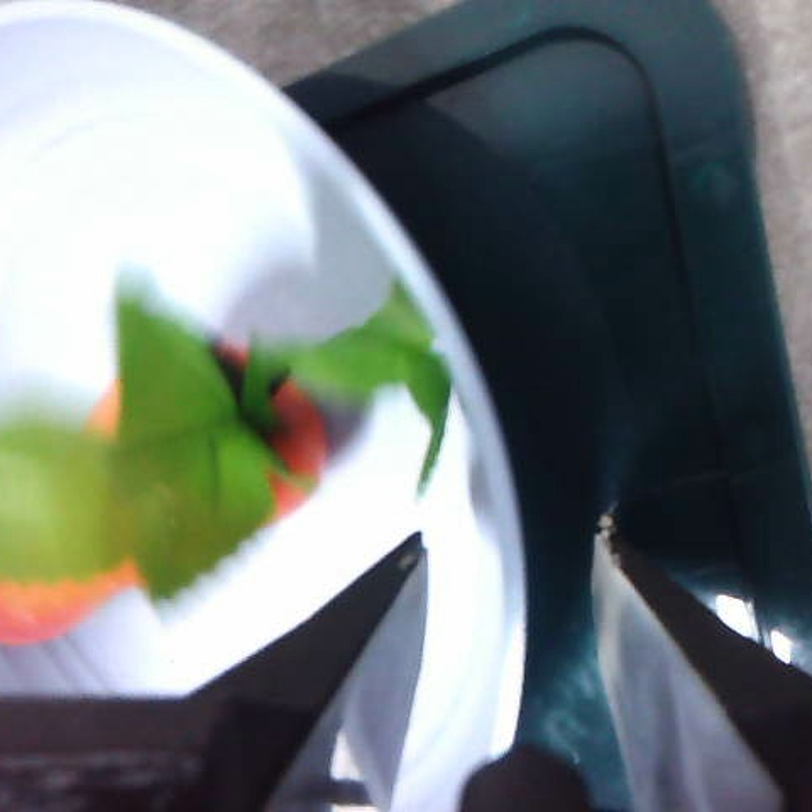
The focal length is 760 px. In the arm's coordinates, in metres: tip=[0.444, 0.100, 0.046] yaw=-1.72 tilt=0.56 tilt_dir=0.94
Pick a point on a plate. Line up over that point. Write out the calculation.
Plate: at (129, 153)
Going straight down, the gripper lands at: (518, 587)
Error right in the picture ≈ -0.092 m
Error up in the picture ≈ 0.075 m
Picture right, in the arm's axes = (cos(yaw), sin(yaw)) = (cos(-1.72), sin(-1.72)) = (-0.149, -0.989)
Picture up, in the arm's axes = (-sin(yaw), cos(yaw)) = (0.989, -0.149)
Move = error right × picture right + error up × picture up = -0.092 × (-0.149, -0.989) + 0.075 × (0.989, -0.149) = (0.088, 0.080) m
New position = tip + move = (0.444, 0.100) + (0.088, 0.080) = (0.532, 0.180) m
Length of the move = √(0.088² + 0.080²) = 0.119 m
Lined up before the move (within 0.02 m)? 0.119 ≥ 0.02, so no
